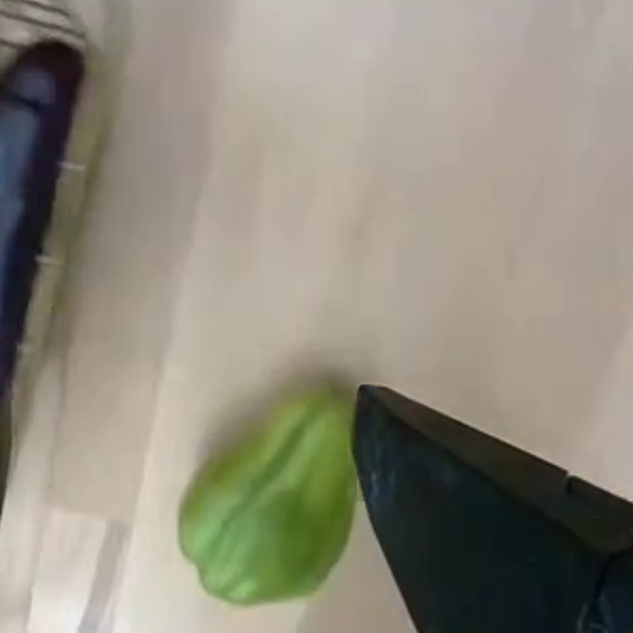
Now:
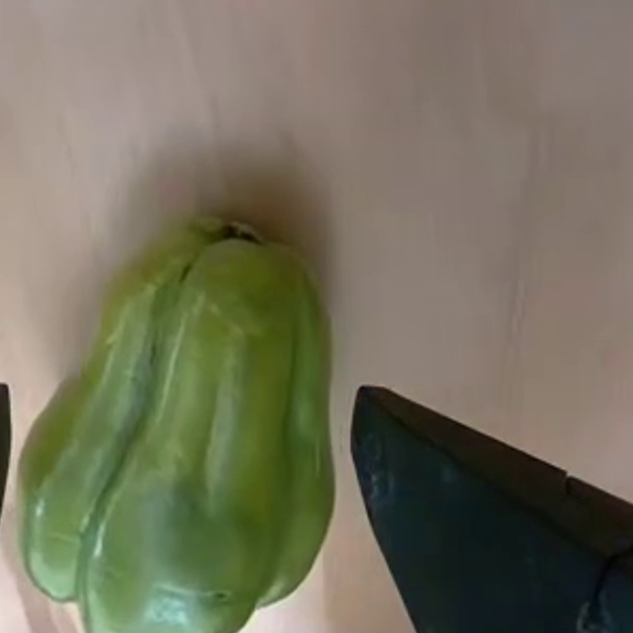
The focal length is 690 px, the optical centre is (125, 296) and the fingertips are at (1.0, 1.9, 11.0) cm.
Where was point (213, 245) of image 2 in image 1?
[338, 395]
